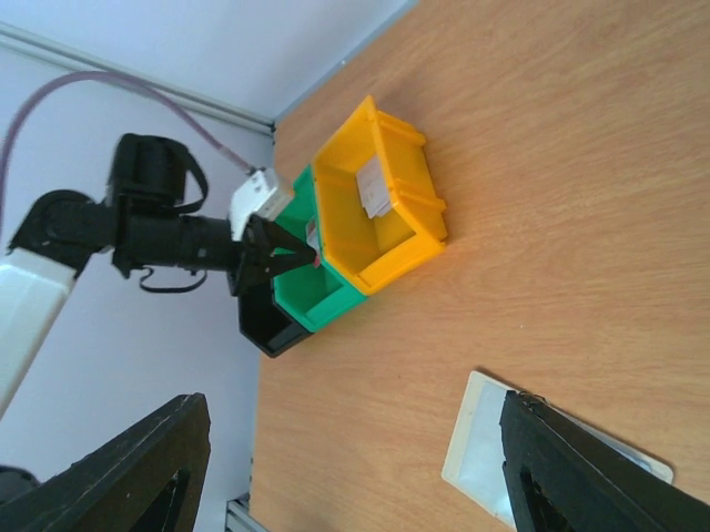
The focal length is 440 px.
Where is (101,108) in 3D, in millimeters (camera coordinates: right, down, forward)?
(-425, -263, 733)

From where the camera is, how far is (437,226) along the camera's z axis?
0.427m

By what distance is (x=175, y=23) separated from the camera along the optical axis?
63.2 centimetres

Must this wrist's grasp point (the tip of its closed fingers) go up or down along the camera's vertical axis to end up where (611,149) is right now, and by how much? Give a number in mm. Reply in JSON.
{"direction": "up", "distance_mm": 119}

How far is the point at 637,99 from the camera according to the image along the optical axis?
0.313m

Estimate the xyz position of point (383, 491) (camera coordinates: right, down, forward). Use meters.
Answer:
(0.034, 0.246, 0.467)

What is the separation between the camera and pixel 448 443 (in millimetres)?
406

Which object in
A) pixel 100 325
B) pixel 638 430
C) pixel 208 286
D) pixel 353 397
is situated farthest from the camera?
pixel 208 286

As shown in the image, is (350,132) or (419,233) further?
(350,132)

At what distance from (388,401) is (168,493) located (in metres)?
0.421

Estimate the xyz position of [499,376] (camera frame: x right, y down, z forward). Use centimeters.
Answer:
(12.7, 9.8, 37.4)

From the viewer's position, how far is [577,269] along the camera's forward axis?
332 millimetres

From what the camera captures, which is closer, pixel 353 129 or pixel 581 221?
pixel 581 221

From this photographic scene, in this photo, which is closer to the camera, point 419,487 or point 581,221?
point 581,221

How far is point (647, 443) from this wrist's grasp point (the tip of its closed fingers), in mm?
277

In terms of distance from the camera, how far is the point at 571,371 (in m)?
0.324

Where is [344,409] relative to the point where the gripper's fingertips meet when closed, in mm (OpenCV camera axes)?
(-10, 149, 447)

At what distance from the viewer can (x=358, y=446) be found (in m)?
0.510

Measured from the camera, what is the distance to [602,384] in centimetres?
30.5

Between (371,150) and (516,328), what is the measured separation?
27.9 centimetres

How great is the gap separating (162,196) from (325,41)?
0.392 m

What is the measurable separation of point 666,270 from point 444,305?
0.194m

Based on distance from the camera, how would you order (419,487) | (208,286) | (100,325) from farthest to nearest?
(208,286), (100,325), (419,487)

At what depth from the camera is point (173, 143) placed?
0.435 m

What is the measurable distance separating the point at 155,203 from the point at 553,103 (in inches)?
14.65

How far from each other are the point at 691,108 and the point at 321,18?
0.491m

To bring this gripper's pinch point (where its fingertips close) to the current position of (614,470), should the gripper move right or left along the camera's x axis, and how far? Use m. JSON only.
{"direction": "right", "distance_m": 0.036}
